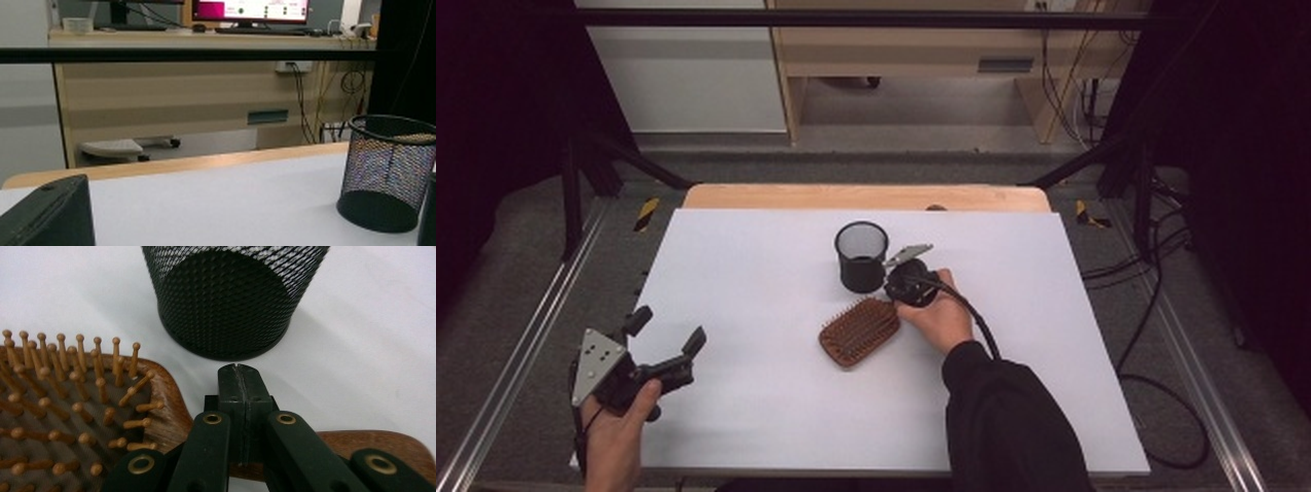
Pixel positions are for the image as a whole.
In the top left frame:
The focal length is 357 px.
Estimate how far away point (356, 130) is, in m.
0.343
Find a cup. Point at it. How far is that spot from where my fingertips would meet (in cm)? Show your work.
Where the fingertips would meet: pixel (247, 190), depth ≈ 11.4 cm
Cup: pixel (391, 170), depth ≈ 33.0 cm
Ahead = object depth − fingertip depth = 33.0 − 11.4 = 21.6 cm
Right of the fingertips ≈ 15.2 cm
Down from the fingertips ≈ -0.3 cm
Distance = √(ahead² + right² + down²) = √(21.6² + 15.2² + (-0.3)²) = 26.4 cm
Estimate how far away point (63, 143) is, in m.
1.386
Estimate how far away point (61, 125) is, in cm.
137.4
